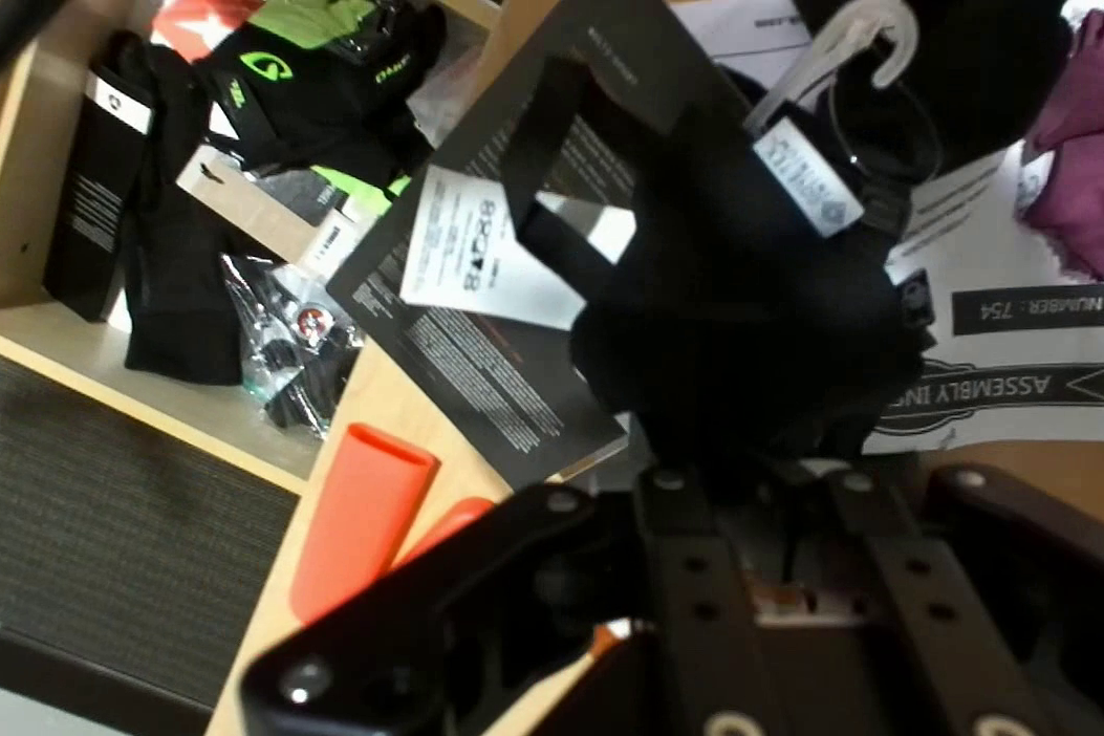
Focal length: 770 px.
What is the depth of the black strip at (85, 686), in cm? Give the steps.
Physical size ≈ 9.0 cm
Opposite edges: (76, 714), (94, 663)
Size in pixels = √((94 - 76)² + (714 - 663)²) = 54 px
Distance from the camera = focal length · physical size / size in pixels = 770 · 9.0 / 54 = 128.3 cm
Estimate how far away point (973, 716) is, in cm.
7.2
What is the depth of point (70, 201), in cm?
53.1
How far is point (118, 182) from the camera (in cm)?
51.5
